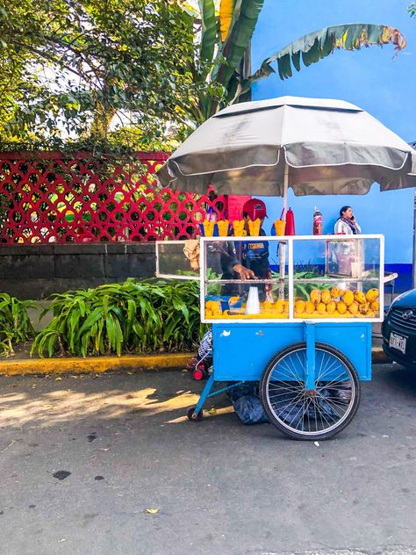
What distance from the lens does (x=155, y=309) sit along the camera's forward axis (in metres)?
5.59

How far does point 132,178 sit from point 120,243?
3.70ft

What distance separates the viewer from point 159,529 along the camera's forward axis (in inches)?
97.6

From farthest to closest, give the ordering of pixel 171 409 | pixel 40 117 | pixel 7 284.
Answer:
pixel 7 284, pixel 40 117, pixel 171 409

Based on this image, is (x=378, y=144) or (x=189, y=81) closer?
(x=378, y=144)

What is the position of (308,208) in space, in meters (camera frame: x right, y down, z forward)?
(1.88, -1.29, 8.97)

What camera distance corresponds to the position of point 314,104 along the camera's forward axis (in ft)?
12.0

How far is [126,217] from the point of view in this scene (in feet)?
26.7

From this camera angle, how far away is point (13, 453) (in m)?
3.38

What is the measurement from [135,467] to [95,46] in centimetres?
444

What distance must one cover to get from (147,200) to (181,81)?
277 centimetres

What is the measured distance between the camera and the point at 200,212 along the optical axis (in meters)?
8.34

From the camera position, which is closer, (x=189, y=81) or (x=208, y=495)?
(x=208, y=495)

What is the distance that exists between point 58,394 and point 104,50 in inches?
146

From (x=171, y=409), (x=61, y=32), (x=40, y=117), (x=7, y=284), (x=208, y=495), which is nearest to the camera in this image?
(x=208, y=495)

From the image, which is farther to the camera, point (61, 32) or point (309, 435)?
point (61, 32)

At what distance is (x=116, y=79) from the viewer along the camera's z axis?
5434mm

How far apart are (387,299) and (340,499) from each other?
19.3 feet

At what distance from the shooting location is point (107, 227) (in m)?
8.11

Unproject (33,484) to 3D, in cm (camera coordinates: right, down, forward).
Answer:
(-107, 127, 295)

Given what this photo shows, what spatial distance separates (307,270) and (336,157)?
97 cm

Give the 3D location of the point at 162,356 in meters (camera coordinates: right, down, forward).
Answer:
(-0.50, 0.88, 5.34)

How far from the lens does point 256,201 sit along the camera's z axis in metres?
4.14
